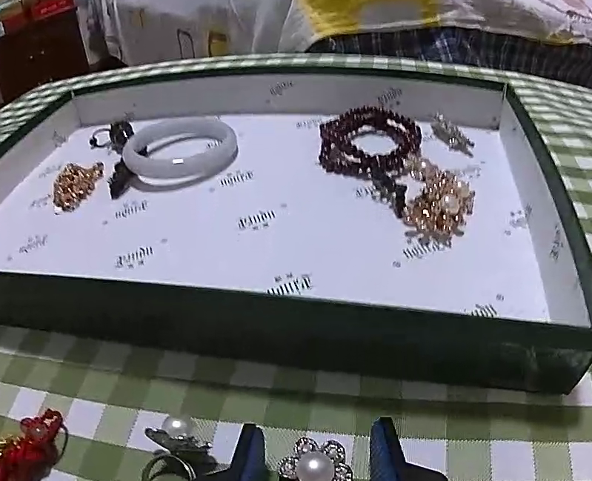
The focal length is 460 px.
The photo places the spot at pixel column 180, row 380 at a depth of 14.9 centimeters.
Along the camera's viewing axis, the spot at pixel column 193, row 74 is 30.8 centimeters out.
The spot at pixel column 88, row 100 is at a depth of 33.1 centimeters.
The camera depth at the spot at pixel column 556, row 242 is 16.1 centimeters.
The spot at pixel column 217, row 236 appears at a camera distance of 20.7 centimeters.
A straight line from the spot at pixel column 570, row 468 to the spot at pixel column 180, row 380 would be 13.4 centimeters long.
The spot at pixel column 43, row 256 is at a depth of 21.2 centimeters.
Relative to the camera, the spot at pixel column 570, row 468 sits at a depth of 10.9 centimeters.
